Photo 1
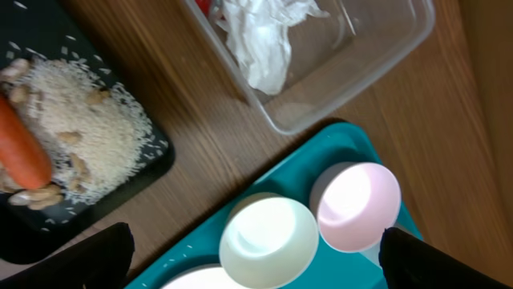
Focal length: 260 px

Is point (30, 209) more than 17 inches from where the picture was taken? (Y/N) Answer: N.
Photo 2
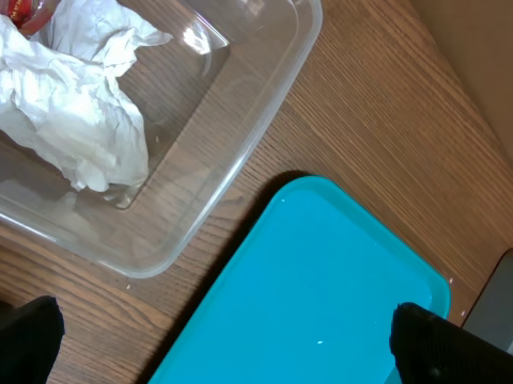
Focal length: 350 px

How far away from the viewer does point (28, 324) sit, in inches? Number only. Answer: 3.0
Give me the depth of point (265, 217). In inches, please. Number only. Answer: 12.3
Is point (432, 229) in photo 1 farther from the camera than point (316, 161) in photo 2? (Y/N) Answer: Y.
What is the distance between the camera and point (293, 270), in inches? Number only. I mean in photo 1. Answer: 12.7
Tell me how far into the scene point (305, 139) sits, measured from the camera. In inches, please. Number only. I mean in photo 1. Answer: 13.3
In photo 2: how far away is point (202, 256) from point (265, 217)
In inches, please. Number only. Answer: 2.6
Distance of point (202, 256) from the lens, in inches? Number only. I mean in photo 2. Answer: 11.7
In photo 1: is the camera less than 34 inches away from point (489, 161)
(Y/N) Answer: Y.
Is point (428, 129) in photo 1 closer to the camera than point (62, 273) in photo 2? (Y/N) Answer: N.
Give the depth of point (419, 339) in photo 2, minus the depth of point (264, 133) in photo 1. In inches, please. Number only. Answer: -9.2
